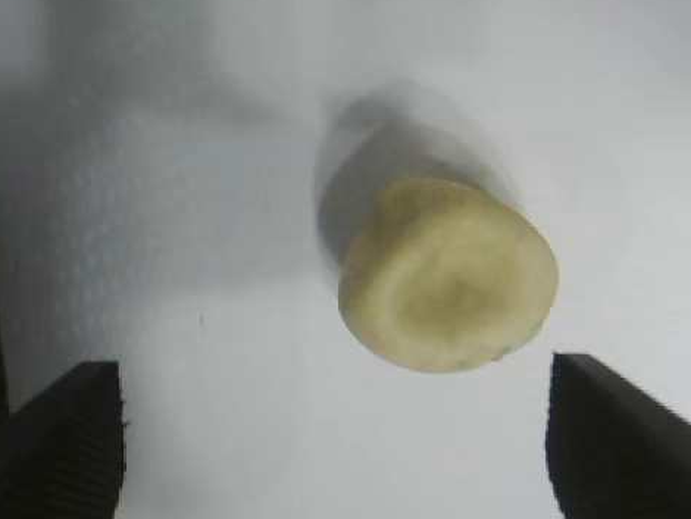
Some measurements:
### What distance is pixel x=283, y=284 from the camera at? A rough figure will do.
About 9 in.

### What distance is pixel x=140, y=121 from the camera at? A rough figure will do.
About 9 in.

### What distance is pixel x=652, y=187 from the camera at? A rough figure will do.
About 9 in.

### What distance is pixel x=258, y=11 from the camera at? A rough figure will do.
About 9 in.

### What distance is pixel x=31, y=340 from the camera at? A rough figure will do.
About 10 in.

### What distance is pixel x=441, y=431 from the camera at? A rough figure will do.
About 10 in.

